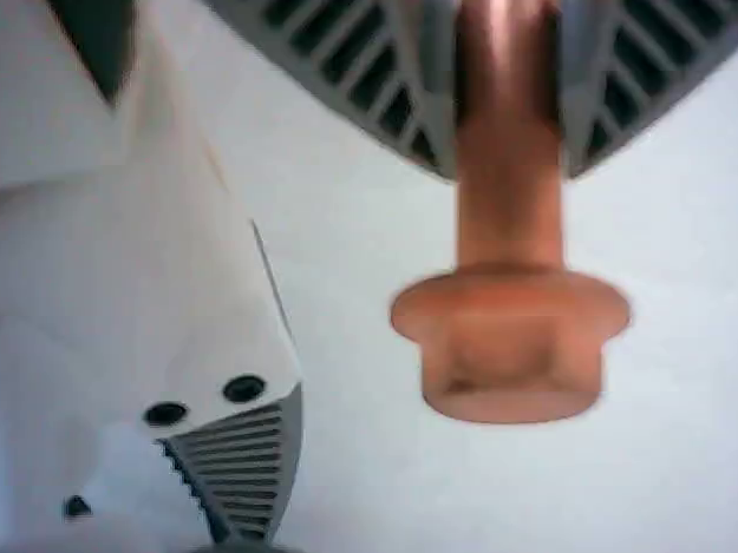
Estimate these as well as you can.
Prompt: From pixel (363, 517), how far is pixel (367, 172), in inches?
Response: 7.1

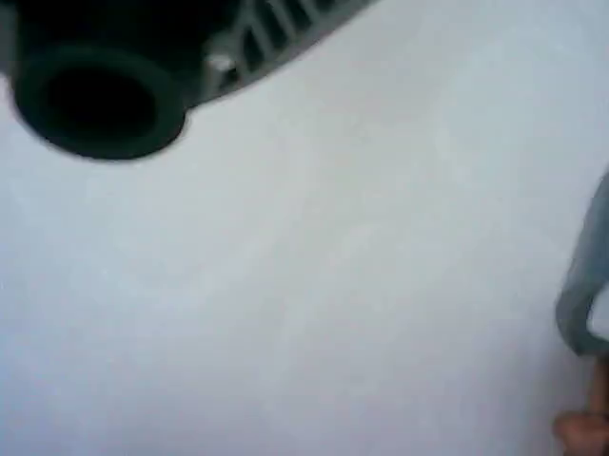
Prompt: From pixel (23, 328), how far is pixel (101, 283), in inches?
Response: 2.3

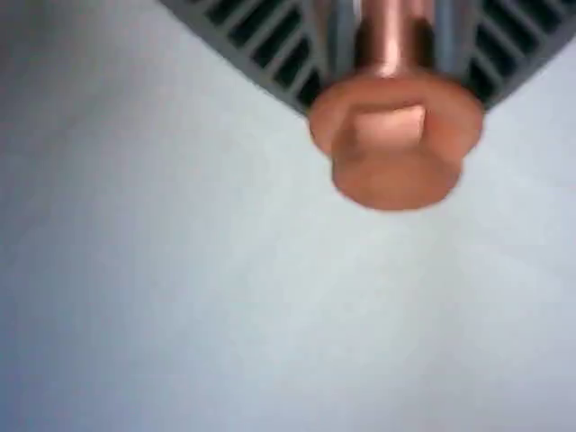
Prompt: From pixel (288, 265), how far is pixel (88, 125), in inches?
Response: 3.9

